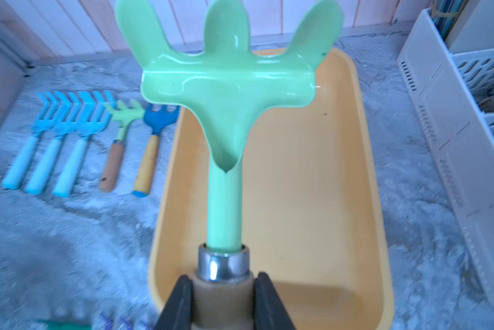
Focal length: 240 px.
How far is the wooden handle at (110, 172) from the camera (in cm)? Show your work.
Real size ≈ 9.1 cm
Endpoints: (104, 191), (121, 140)
Apparent size = √((121 - 104)² + (191 - 140)²) = 54 px
Depth = focal length × real size / apparent size = 240 × 9.1 / 54 = 40.4 cm
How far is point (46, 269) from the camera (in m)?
0.39
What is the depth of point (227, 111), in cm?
9.1
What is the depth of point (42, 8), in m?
0.55
